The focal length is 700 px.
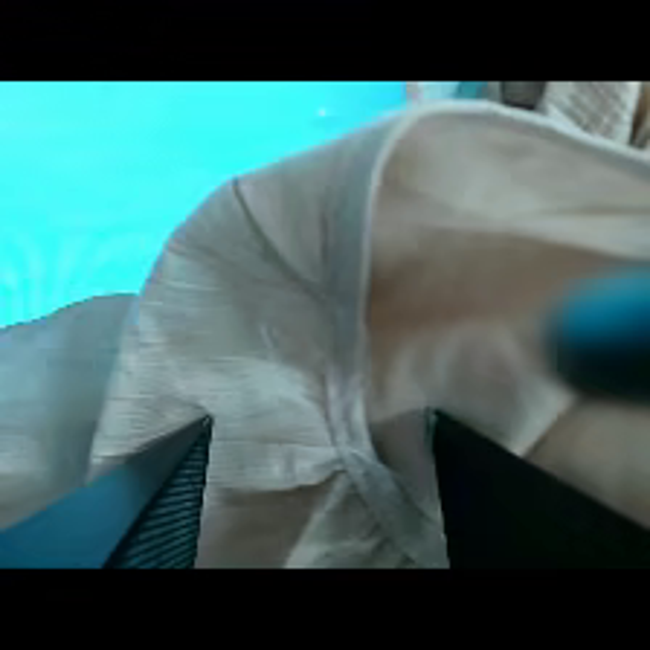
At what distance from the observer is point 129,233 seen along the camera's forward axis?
204 millimetres

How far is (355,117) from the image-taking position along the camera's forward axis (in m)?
0.237

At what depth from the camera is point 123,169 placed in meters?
0.200

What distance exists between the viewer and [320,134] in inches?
9.12

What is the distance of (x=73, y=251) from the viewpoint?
0.197m

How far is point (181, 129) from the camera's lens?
8.14 inches

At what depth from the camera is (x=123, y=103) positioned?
7.75 inches

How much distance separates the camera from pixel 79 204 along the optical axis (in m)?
0.195

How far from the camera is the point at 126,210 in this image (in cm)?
20.2
